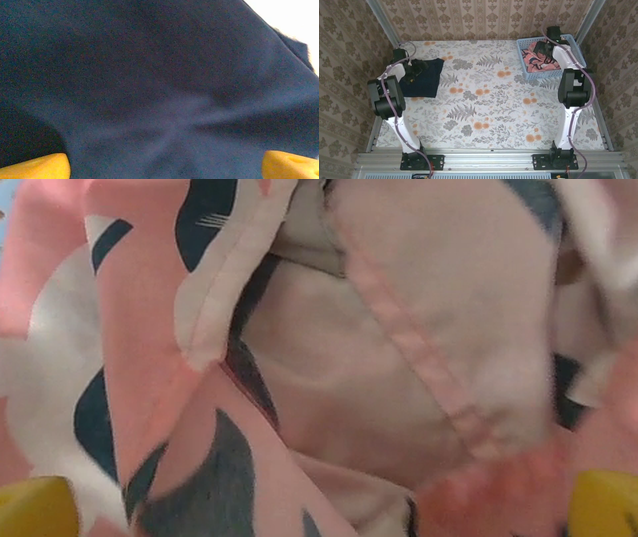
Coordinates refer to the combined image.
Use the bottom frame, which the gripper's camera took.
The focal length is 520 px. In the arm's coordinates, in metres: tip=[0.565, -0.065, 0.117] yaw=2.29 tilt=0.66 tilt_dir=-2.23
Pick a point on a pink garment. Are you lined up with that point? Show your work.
Pink garment: pixel (419, 316)
Going straight down, the gripper lands at: (335, 483)
Error right in the picture ≈ 0.020 m
Error up in the picture ≈ 0.038 m
Picture right, in the arm's axes = (cos(yaw), sin(yaw)) = (cos(2.29), sin(2.29)) = (-0.659, 0.752)
Picture up, in the arm's axes = (-sin(yaw), cos(yaw)) = (-0.752, -0.659)
Move = error right × picture right + error up × picture up = 0.020 × (-0.659, 0.752) + 0.038 × (-0.752, -0.659) = (-0.042, -0.010) m
Goal = tip + move = (0.565, -0.065) + (-0.042, -0.010) = (0.523, -0.075) m
Length of the move = √((-0.042)² + (-0.010)²) = 0.043 m
Lined up (within 0.02 m)? 0.043 ≥ 0.02, so no
